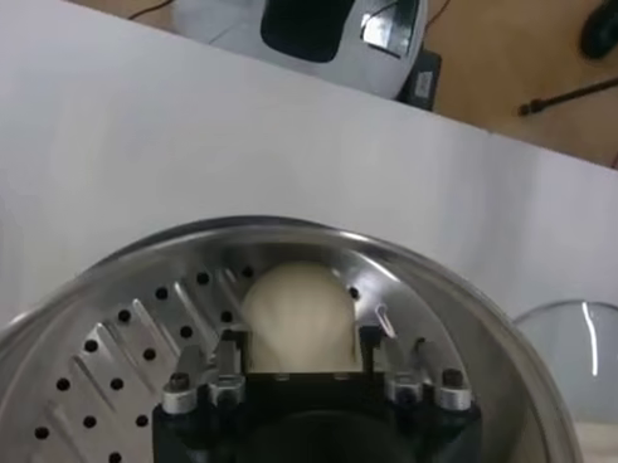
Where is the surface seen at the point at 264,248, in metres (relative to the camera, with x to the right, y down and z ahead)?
(-0.025, 0.009, 0.227)

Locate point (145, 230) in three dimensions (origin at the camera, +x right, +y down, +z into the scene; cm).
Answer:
(-14.2, -0.1, 35.1)

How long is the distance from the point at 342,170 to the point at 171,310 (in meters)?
0.226

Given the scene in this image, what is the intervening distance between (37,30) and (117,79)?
71 mm

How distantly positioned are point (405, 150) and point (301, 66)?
1.751 feet

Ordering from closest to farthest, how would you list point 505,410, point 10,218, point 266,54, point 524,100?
point 505,410
point 10,218
point 266,54
point 524,100

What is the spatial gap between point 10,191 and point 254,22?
66.9cm

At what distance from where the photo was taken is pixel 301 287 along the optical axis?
0.229m

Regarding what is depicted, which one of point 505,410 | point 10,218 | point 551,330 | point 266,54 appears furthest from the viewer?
point 266,54

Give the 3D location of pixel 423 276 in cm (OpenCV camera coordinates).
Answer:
(4.8, 1.9, 18.0)

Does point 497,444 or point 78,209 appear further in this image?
point 78,209

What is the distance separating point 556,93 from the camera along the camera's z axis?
135.7cm

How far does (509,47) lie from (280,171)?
4.049 ft

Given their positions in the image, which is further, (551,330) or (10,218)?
(551,330)

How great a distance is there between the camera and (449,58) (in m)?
1.254

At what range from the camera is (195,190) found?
360mm

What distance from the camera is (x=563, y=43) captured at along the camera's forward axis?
135.7 cm

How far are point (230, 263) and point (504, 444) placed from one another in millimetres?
186

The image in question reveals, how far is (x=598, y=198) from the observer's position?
46.7 cm

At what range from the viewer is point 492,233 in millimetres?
435

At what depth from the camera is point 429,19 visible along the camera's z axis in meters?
1.228

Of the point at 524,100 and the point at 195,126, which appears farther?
the point at 524,100

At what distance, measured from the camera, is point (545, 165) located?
448 mm
